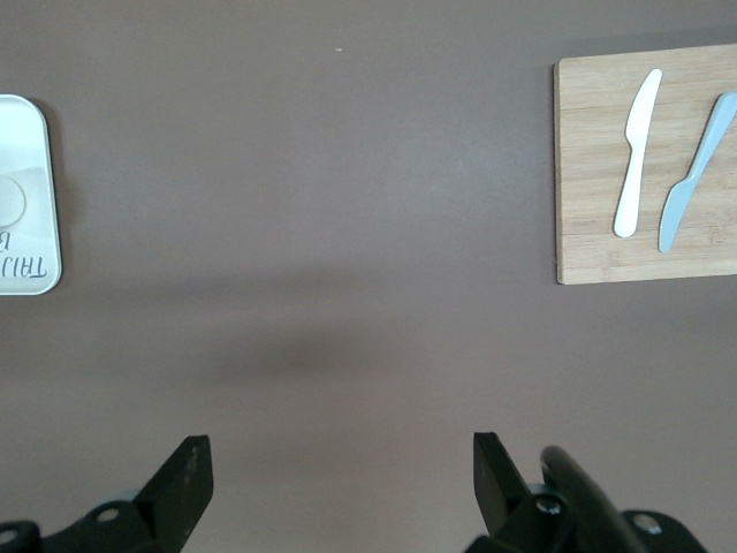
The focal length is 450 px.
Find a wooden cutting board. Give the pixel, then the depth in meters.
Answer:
(599, 230), 0.480 meters

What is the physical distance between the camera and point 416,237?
1.639 feet

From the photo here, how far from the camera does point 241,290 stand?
20.17 inches

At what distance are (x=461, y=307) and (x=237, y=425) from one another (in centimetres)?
30.2

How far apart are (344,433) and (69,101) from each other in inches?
19.20

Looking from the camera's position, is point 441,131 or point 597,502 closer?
point 597,502

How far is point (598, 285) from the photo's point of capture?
50.2 centimetres

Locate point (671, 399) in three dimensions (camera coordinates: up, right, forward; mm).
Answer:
(-142, 353, 519)

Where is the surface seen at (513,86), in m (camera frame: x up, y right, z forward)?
(0.206, 0.152, 0.476)

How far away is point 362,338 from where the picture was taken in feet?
1.694

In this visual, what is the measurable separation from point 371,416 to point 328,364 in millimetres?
81

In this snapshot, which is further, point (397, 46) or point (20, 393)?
point (20, 393)

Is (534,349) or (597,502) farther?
(534,349)

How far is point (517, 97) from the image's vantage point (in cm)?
47.7

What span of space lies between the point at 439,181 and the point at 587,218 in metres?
0.165

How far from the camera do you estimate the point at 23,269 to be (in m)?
0.510

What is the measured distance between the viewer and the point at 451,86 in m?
0.477

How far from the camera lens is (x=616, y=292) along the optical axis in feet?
1.649
